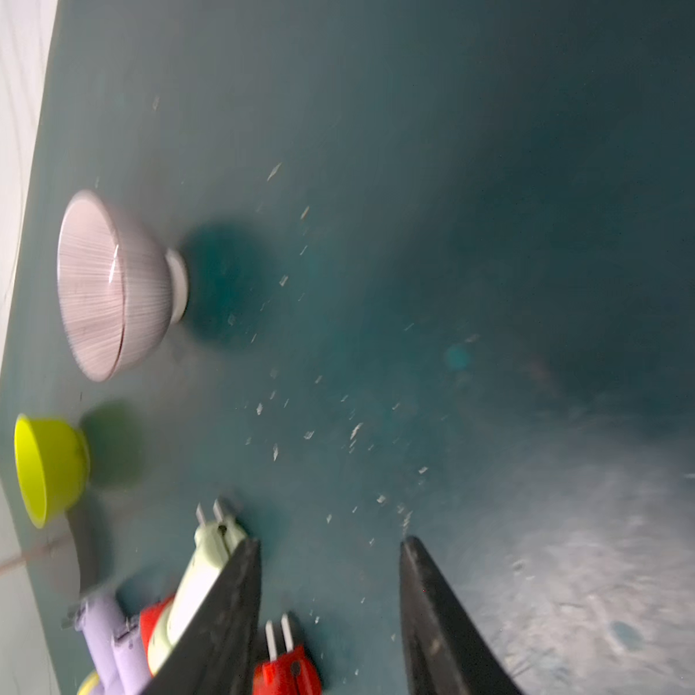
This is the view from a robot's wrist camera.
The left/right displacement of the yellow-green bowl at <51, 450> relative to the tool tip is 0.293 metres to the left.
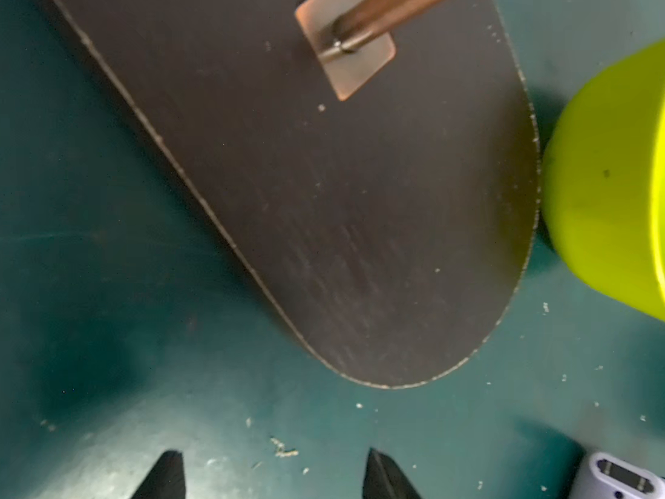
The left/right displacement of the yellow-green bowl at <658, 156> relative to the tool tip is 0.125 metres to the right.
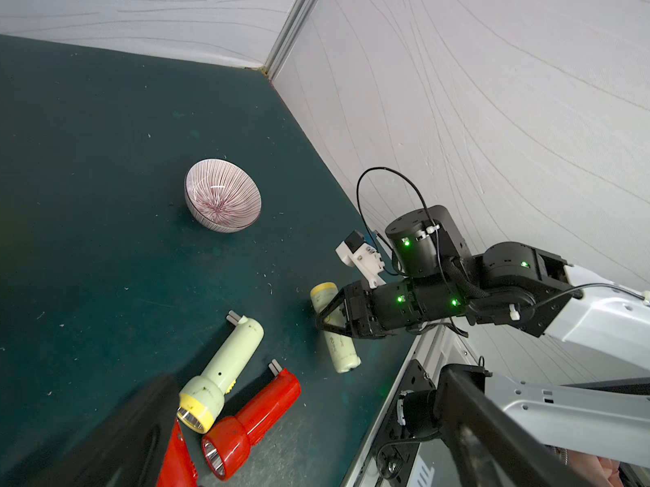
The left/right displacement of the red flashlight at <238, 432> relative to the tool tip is 0.071 metres to the left.
